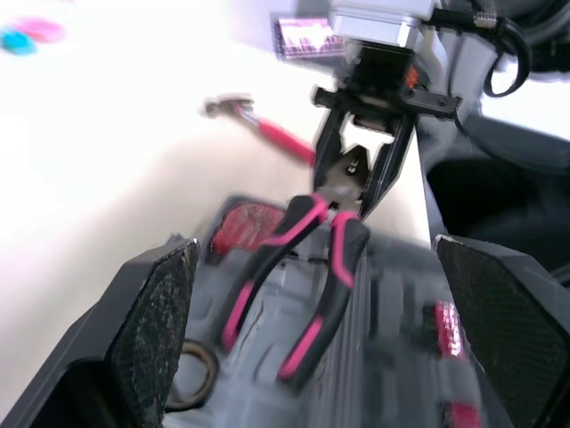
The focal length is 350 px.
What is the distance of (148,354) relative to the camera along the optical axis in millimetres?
66

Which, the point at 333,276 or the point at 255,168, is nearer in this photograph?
the point at 333,276

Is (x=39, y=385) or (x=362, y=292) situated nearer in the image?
(x=39, y=385)

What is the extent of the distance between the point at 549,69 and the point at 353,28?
24.9 cm

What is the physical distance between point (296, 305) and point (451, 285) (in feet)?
0.575

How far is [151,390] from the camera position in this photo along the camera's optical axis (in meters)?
0.067

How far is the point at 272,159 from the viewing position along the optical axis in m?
0.418

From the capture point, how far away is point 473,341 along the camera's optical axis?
8.4 centimetres

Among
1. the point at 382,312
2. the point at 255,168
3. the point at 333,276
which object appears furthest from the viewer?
the point at 255,168

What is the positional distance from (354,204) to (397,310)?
0.376 feet

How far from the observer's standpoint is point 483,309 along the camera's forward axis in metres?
0.079

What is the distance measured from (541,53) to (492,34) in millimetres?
189

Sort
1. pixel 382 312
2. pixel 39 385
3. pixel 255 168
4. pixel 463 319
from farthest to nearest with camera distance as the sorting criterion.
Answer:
pixel 255 168
pixel 382 312
pixel 463 319
pixel 39 385

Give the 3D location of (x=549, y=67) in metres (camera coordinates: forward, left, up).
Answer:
(0.299, -0.230, 0.129)

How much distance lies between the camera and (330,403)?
0.674 feet

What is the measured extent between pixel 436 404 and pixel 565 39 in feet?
0.965

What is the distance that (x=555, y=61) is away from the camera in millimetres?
292

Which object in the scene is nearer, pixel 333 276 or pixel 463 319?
pixel 463 319

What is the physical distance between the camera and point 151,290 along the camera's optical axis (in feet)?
0.225

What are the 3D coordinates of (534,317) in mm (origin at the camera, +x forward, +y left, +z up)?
(62, -45, -19)

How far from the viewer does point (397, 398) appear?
22.0cm

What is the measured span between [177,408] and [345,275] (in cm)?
12.1

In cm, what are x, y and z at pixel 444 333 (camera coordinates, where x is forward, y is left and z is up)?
(25.2, -11.6, -8.6)
